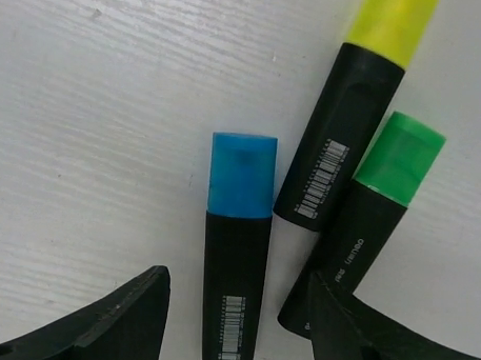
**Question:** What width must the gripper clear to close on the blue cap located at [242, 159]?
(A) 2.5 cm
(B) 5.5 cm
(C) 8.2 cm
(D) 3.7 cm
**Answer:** (A)

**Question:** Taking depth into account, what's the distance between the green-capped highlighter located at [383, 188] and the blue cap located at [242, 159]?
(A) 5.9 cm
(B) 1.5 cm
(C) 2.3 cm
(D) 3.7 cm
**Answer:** (A)

